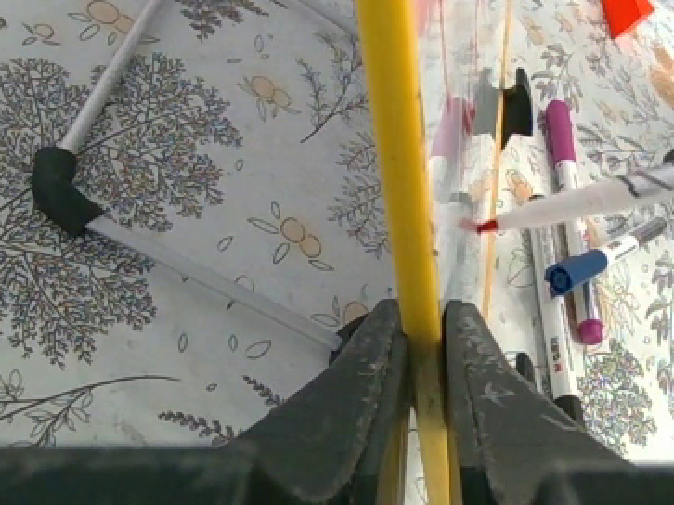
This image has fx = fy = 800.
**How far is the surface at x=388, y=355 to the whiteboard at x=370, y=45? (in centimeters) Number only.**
4.5

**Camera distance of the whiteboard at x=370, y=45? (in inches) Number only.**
3.3

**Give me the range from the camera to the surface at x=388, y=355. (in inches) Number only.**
4.4

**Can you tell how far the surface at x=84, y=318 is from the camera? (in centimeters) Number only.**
21.7

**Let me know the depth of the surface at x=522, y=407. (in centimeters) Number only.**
9.0

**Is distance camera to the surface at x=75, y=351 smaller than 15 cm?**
no

